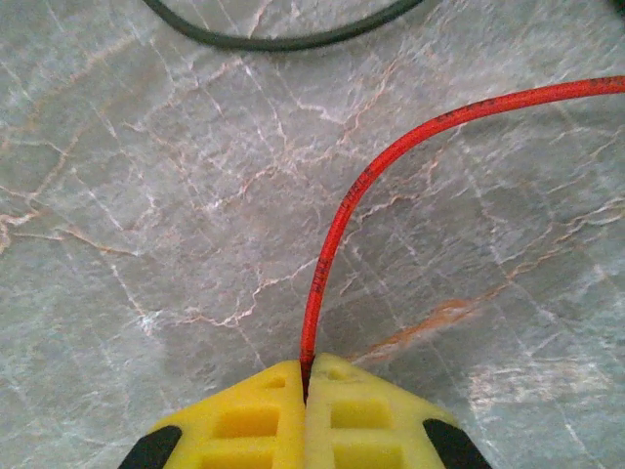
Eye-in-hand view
In camera coordinates, point (478, 313) has a depth of ten centimetres.
Point (134, 320) lies at a distance from point (302, 60) of about nine centimetres.
Point (370, 405) and point (170, 198) differ in depth, and the closer of them is point (370, 405).
Measured in 3D, the distance from point (370, 405) to point (329, 276) is four centimetres.
Going straight from point (170, 198) to point (349, 317) covers six centimetres.
From where the picture was taken, point (134, 320) is about eleven centimetres away.
The camera depth at point (302, 60) is ten centimetres.
